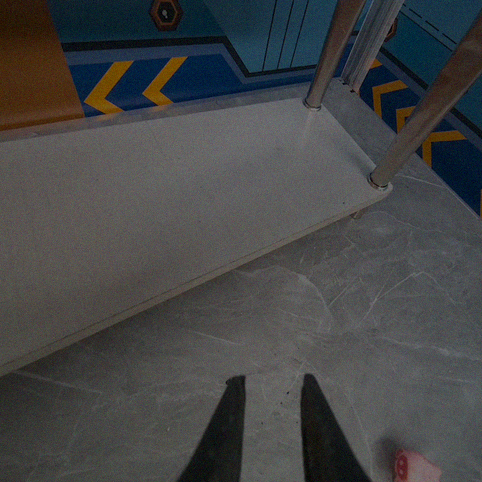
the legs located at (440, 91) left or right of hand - right
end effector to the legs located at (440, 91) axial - 0.24 metres
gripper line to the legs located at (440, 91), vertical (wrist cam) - 0.09 metres up
